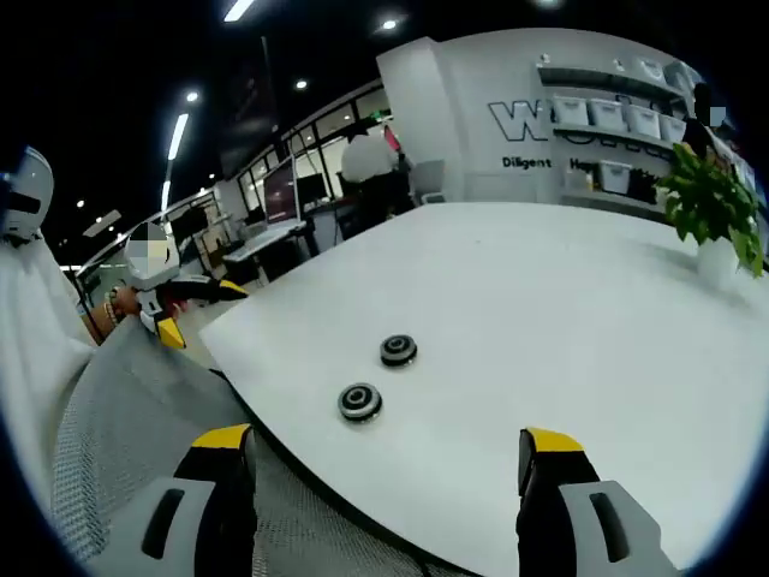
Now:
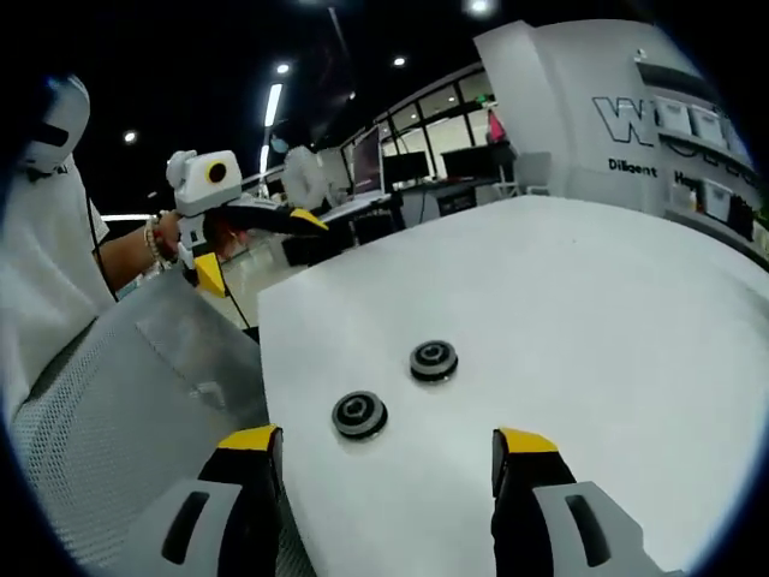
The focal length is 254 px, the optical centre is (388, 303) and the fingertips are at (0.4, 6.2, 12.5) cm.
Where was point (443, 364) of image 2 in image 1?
[407, 351]
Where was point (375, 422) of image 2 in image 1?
[374, 405]
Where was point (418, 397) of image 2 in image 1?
[395, 379]
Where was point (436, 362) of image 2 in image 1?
[401, 350]
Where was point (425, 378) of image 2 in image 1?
[394, 363]
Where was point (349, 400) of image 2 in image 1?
[350, 391]
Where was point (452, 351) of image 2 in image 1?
[411, 341]
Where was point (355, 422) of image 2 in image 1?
[358, 407]
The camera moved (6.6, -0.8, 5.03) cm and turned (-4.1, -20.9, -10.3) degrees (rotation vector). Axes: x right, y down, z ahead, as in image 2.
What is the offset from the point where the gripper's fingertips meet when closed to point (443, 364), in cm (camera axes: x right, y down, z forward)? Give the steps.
Match in image 1: (407, 351)
Lens distortion: small
Corrected for the turn = (407, 351) rotated by (4.1, 20.9, 10.3) degrees = (498, 348)
Shift in x = 498 - 443 = 55 px
Pixels from centre = 498 - 388 = 110 px
Depth = (focal length · move right - pixels from centre · move ahead) / shift = (254 · 6.6 - 110 · 5.03) / 55 = (1676.4 - 553.3) / 55 = 1123.1 / 55 = 20.4 cm
Right of the camera ≈ 4.7 cm
Down from the camera ≈ 5.2 cm
From the fingertips = (right, down, depth) - fingertips = (4.7, 5.2, 20.4) - (0.4, 6.2, 12.5) = (4.3, -1.0, 7.9) cm
Between the fingers? no
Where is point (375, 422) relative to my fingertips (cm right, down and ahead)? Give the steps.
Match in image 1: (374, 405)
Lens distortion: small
Corrected for the turn = (374, 405) rotated by (4.1, 20.9, 10.3) degrees = (451, 392)
Shift in x = 451 - 375 = 76 px
Pixels from centre = 451 - 388 = 63 px
Depth = (focal length · move right - pixels from centre · move ahead) / shift = (254 · 6.6 - 63 · 5.03) / 76 = (1676.4 - 316.89) / 76 = 1359.51 / 76 = 17.9 cm
Right of the camera ≈ -1.0 cm
Down from the camera ≈ 9.1 cm
From the fingertips = (right, down, depth) - fingertips = (-1.0, 9.1, 17.9) - (0.4, 6.2, 12.5) = (-1.4, 2.9, 5.4) cm
Between the fingers? no
